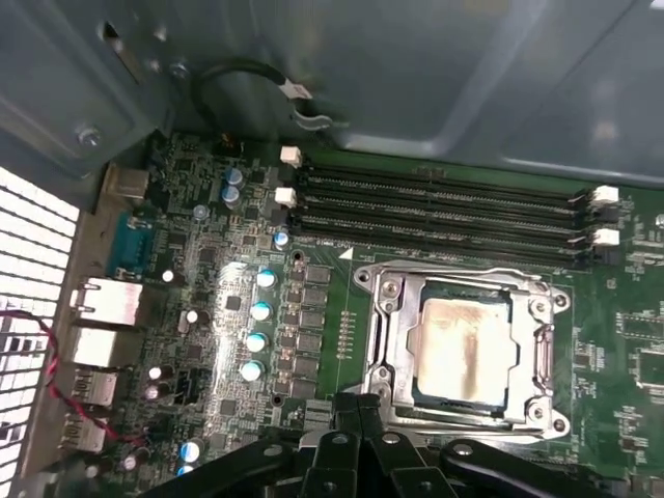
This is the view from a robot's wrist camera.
In this image, the depth of the surface at 657,175 is roughly 20 centimeters.
From the camera's viewpoint, the farther of the surface at 66,50 and the surface at 286,186 is the surface at 286,186.
The Euclidean distance from the surface at 470,43 to the surface at 286,186 measures 10 centimeters.
